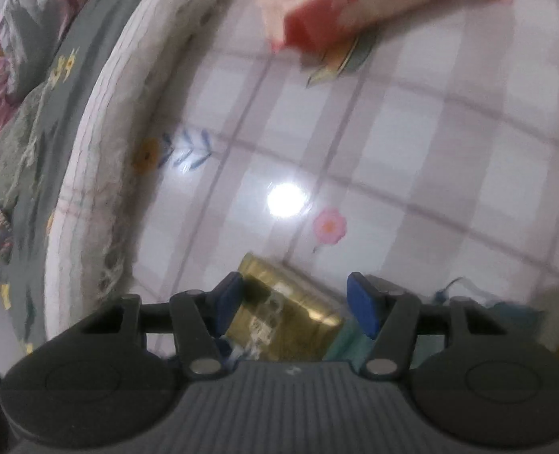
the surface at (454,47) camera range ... 14.6 cm
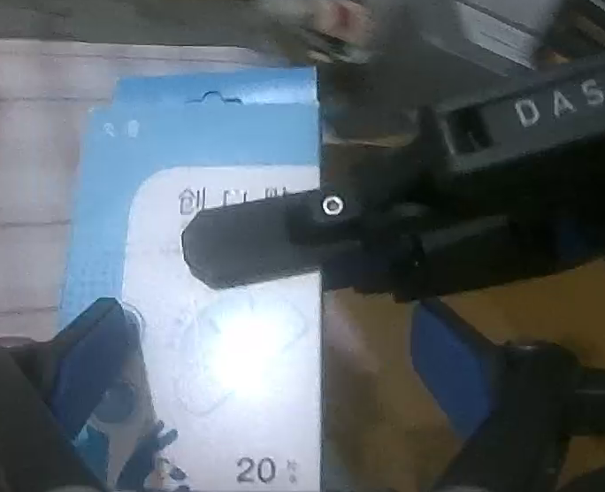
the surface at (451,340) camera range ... 11.7 cm
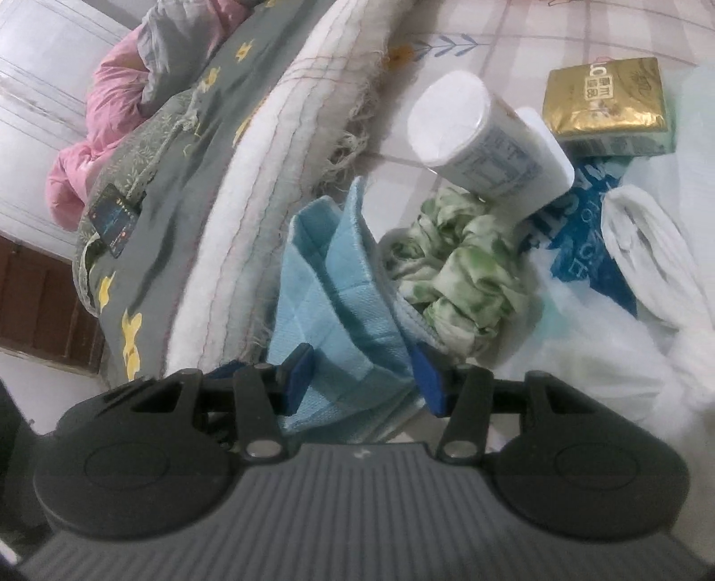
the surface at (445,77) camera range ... 14.2 cm
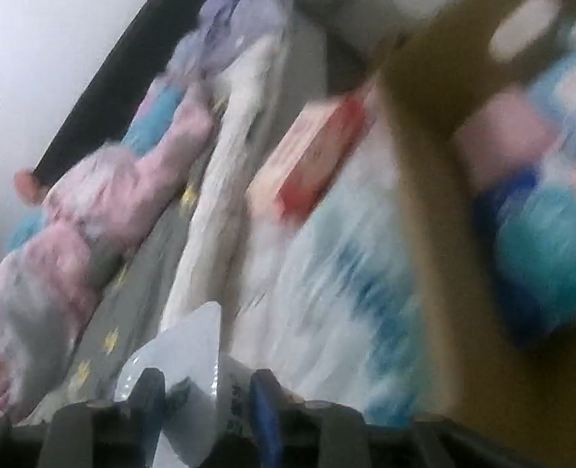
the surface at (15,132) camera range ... 254.2 cm
